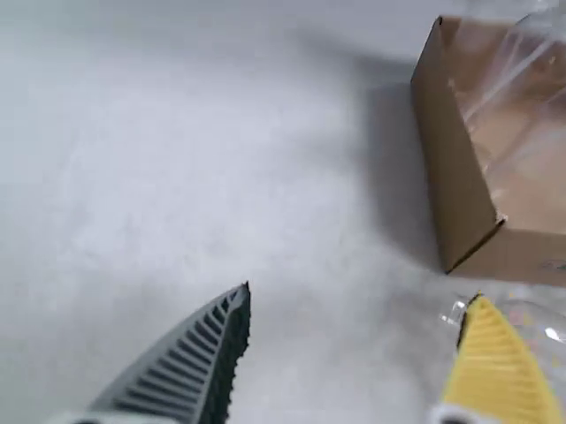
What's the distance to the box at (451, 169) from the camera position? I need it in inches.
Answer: around 8.2in
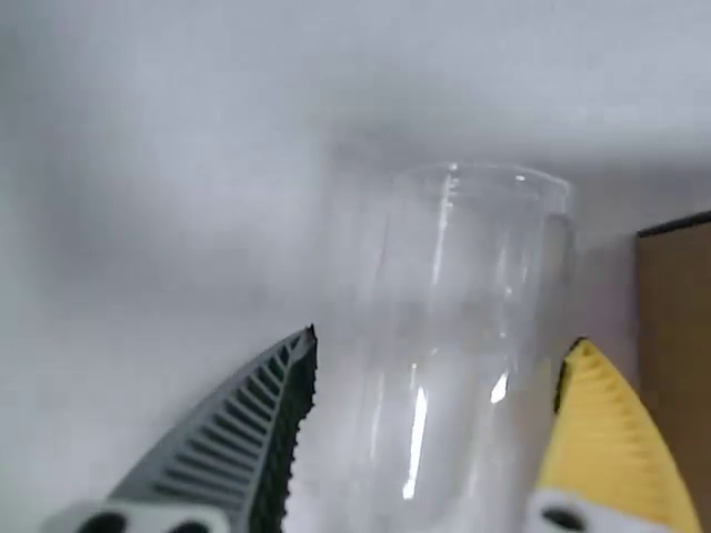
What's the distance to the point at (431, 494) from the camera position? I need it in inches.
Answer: around 5.1in
